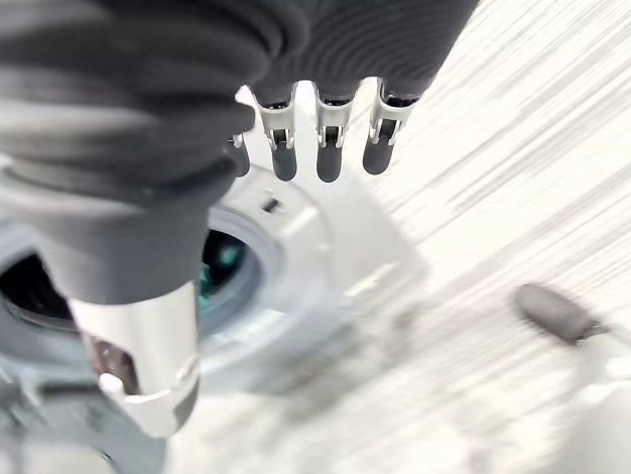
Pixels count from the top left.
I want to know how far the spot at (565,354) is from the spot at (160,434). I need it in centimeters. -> About 58.5 centimeters
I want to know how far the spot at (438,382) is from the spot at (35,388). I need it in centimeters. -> About 58.1 centimeters
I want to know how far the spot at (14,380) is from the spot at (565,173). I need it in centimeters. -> About 80.9 centimeters
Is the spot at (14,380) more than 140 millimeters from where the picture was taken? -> Yep
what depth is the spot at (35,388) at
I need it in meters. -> About 0.323 meters
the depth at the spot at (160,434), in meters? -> About 0.105 meters
